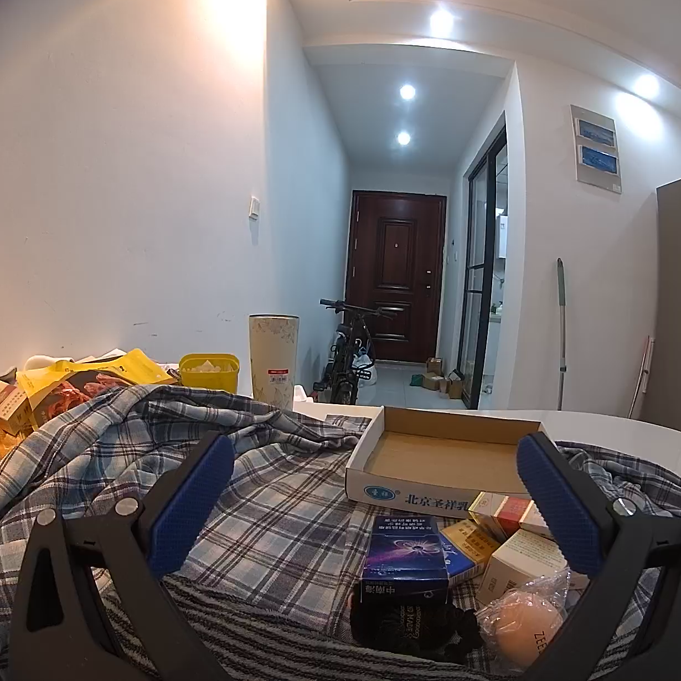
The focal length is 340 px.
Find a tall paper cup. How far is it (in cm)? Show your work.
Position in the image: (272, 363)
Edges: (249, 359), (296, 362)
Size in pixels = √((296 - 249)² + (362 - 359)²) = 47 px
Physical size ≈ 7.5 cm
Depth = focal length × physical size / size in pixels = 340 × 7.5 / 47 = 54.3 cm
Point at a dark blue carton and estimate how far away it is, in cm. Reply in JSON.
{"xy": [405, 560], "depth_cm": 17.9}
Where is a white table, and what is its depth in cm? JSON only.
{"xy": [654, 432], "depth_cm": 49.6}
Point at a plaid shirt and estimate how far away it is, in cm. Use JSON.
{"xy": [277, 493], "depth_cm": 32.3}
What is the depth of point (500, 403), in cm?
175.2
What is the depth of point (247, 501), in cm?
29.9
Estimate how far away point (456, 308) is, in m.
3.537
